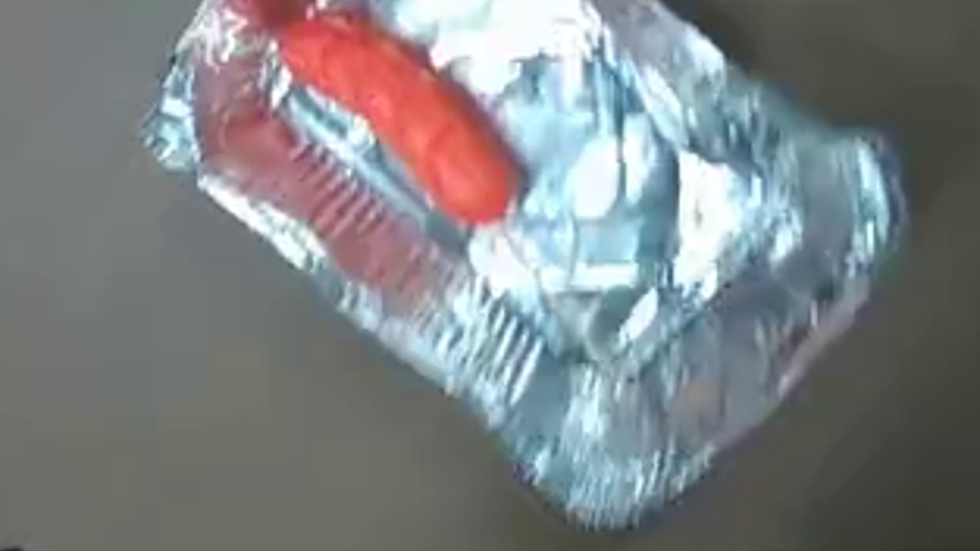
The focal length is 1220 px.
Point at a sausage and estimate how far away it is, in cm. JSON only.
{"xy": [389, 108], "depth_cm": 42.6}
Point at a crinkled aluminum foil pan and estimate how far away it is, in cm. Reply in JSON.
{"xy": [687, 264], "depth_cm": 42.2}
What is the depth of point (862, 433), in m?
0.447
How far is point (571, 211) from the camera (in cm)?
42.7
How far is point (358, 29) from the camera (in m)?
0.423
